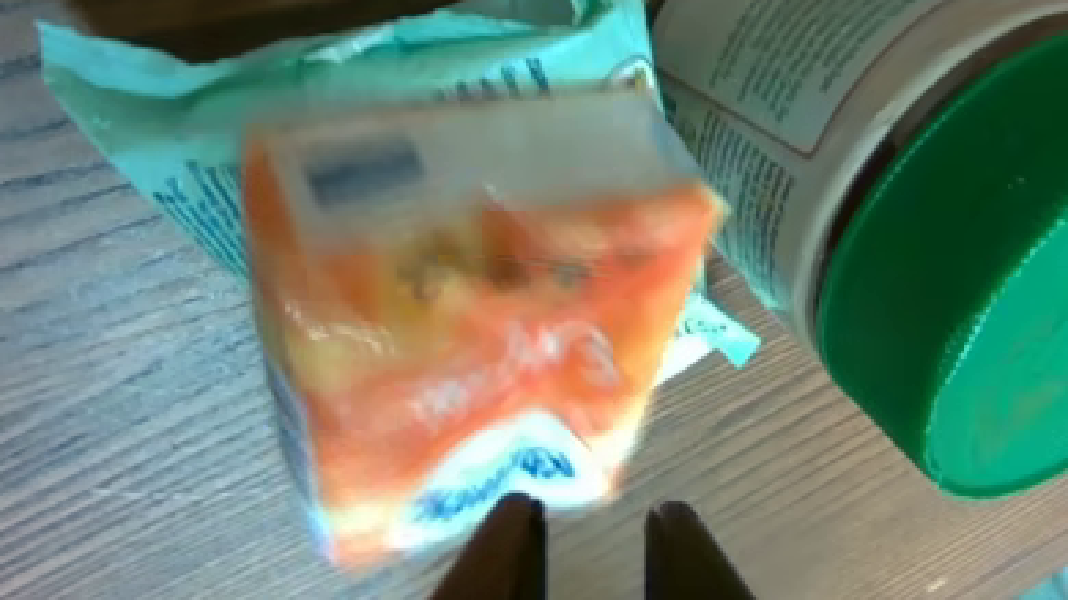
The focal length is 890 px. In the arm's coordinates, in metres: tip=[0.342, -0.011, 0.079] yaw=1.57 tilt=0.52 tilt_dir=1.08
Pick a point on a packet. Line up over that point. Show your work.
Packet: at (477, 272)
Spot straight below the gripper: (516, 386)
Gap right in the picture ≈ -0.002 m
Gap up in the picture ≈ 0.016 m
Picture right, in the arm's axes = (cos(yaw), sin(yaw)) = (cos(1.57), sin(1.57)) = (0.001, 1.000)
Picture up, in the arm's axes = (-sin(yaw), cos(yaw)) = (-1.000, 0.001)
Move = gap right * picture right + gap up * picture up = -0.002 * (0.001, 1.000) + 0.016 * (-1.000, 0.001) = (-0.016, -0.002) m
New position = tip + move = (0.342, -0.011) + (-0.016, -0.002) = (0.326, -0.013) m
Length of the move = sqrt((-0.016)^2 + (-0.002)^2) = 0.016 m
Lined up before moving (within 0.02 m)? 0.016 < 0.02, so yes
